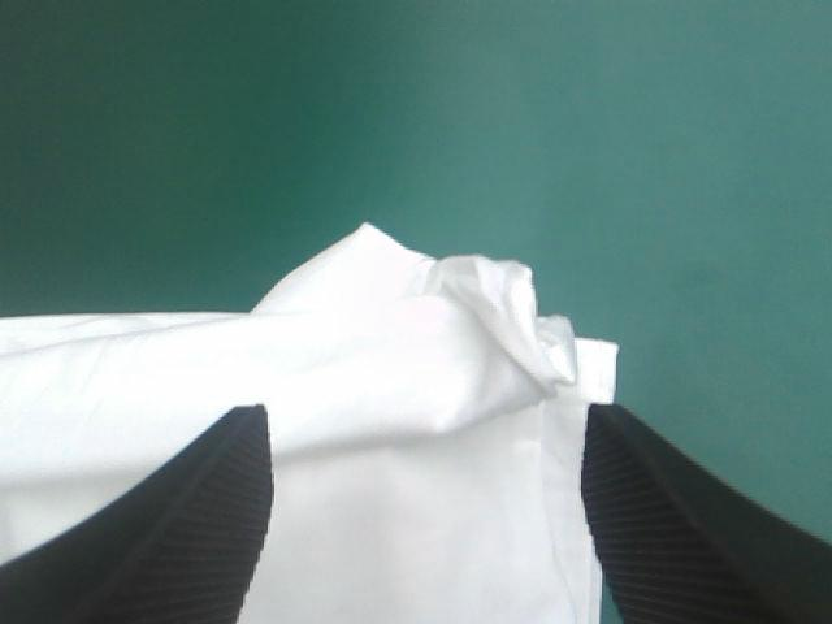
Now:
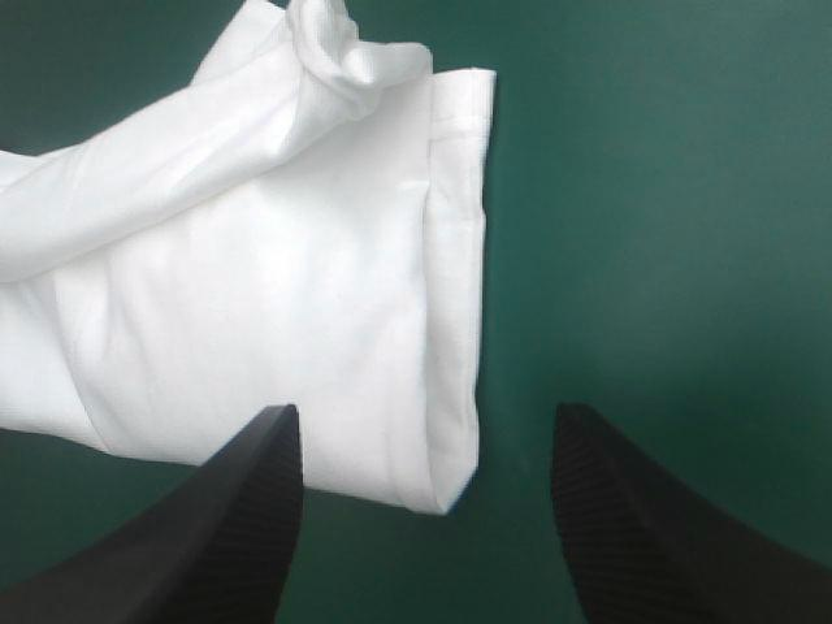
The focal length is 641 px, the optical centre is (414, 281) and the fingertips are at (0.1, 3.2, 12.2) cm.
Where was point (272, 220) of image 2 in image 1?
[407, 492]
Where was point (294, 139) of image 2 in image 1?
[469, 420]
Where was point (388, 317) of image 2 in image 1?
[535, 614]
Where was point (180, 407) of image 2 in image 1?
out of view
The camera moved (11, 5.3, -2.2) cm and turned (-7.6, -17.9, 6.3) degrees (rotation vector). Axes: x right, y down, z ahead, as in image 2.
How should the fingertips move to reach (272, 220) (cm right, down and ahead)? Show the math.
Same point in image 1: (407, 492)
Lens distortion: small
Corrected for the turn = (407, 492) rotated by (7.6, 17.9, -6.3) degrees = (629, 397)
Parallax in x = 629 - 272 = 357 px
Pixels from centre = 629 - 414 = 215 px
Depth = (focal length × move right - pixels from centre × move ahead) / parallax = (641 × 11 - 215 × (-2.2)) / 357 = (7051 - (-473)) / 357 = 7524 / 357 = 21.1 cm
Right of the camera = (x - centre x) × depth / focal length = (272 - 414) × 21.1 / 641 = -4.7 cm
Down from the camera = (y - centre y) × depth / focal length = (220 - 281) × 21.1 / 641 = -2.0 cm
Offset = (right, down, depth) - fingertips = (-4.7, -2.0, 21.1) - (0.1, 3.2, 12.2) = (-4.8, -5.2, 8.9) cm
Between the fingers? no
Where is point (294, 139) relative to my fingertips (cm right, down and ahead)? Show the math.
Same point in image 1: (469, 420)
Lens distortion: small
Corrected for the turn = (469, 420) rotated by (7.6, 17.9, -6.3) degrees = (692, 321)
Parallax in x = 692 - 294 = 398 px
Pixels from centre = 692 - 414 = 278 px
Depth = (focal length × move right - pixels from centre × move ahead) / parallax = (641 × 11 - 278 × (-2.2)) / 398 = (7051 - (-611.6)) / 398 = 7662.6 / 398 = 19.3 cm
Right of the camera = (x - centre x) × depth / focal length = (294 - 414) × 19.3 / 641 = -3.6 cm
Down from the camera = (y - centre y) × depth / focal length = (139 - 281) × 19.3 / 641 = -4.3 cm
Offset = (right, down, depth) - fingertips = (-3.6, -4.3, 19.3) - (0.1, 3.2, 12.2) = (-3.7, -7.5, 7.1) cm
Between the fingers? no
